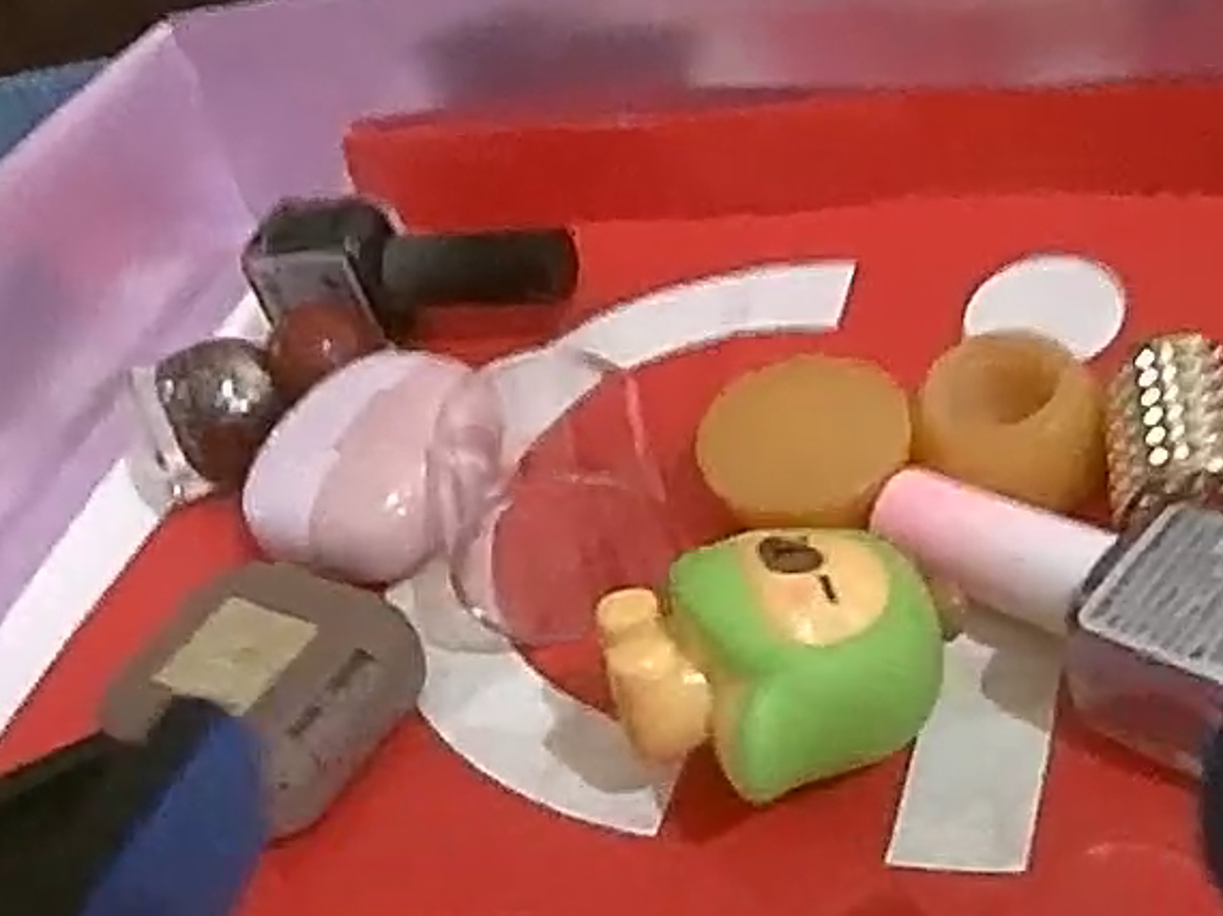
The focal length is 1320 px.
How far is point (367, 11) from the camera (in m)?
0.310
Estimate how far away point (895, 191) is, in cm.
29.2
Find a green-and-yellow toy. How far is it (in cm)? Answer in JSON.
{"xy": [799, 648], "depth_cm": 17.5}
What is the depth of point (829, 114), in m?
0.286
